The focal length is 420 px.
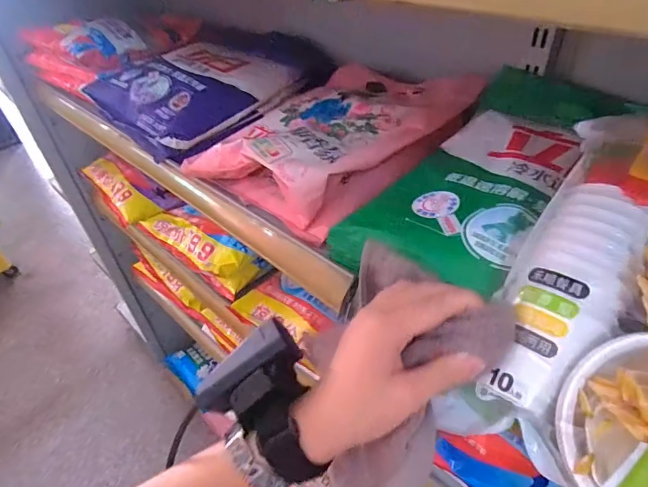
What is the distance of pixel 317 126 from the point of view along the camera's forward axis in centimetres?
50.9

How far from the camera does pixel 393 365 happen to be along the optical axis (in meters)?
0.24

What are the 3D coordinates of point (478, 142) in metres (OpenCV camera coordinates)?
(0.164, -0.107, 0.444)

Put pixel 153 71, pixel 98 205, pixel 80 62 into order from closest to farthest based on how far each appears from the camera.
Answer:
pixel 153 71, pixel 80 62, pixel 98 205

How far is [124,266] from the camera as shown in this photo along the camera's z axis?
52.75 inches

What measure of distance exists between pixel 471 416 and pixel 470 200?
0.18 metres

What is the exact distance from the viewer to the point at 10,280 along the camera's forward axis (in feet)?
6.61

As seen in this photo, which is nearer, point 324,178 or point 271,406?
point 271,406

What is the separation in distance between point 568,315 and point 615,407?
5.2 cm

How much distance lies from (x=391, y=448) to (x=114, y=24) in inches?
34.42

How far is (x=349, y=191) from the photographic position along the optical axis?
0.52 meters

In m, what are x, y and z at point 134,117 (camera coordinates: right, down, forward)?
(-0.277, -0.184, 0.614)

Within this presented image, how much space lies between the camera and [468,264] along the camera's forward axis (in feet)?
1.07

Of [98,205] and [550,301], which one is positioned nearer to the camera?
[550,301]

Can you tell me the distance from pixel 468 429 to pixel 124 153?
2.096ft

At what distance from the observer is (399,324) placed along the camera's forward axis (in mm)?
250

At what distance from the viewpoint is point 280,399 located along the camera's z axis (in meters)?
0.27

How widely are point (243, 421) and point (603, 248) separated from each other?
24.5 centimetres

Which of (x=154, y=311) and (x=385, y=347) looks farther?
(x=154, y=311)

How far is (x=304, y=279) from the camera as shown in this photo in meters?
0.44

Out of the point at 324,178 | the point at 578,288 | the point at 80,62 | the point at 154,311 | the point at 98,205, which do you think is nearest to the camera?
the point at 578,288

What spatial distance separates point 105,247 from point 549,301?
132.0cm

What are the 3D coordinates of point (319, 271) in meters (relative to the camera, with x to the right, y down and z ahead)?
(-0.005, 0.028, 0.424)
